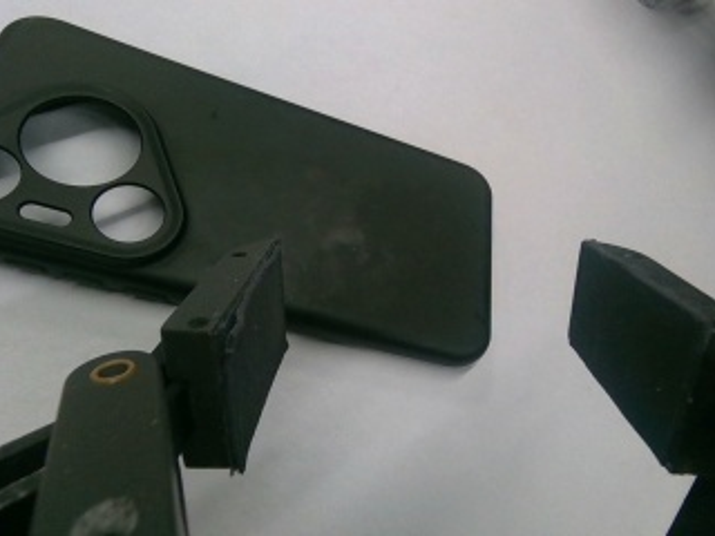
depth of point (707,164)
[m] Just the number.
0.259
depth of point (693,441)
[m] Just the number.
0.072
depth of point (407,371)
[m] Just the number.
0.154
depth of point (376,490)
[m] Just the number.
0.137
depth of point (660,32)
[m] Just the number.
0.299
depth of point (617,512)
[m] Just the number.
0.158
